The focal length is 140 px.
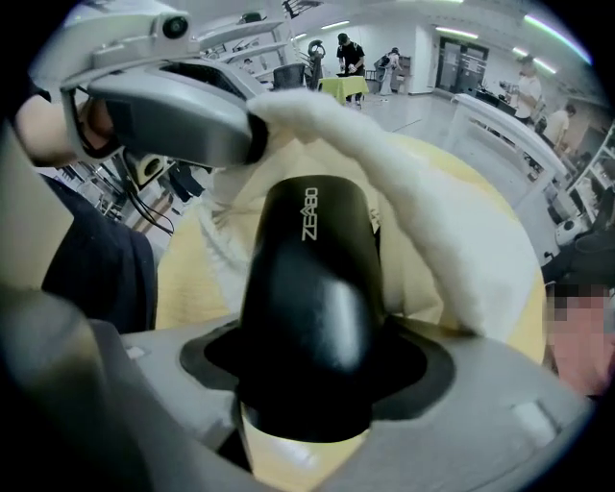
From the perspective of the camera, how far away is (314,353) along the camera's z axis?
0.253 feet

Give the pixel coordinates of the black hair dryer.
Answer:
(312, 280)
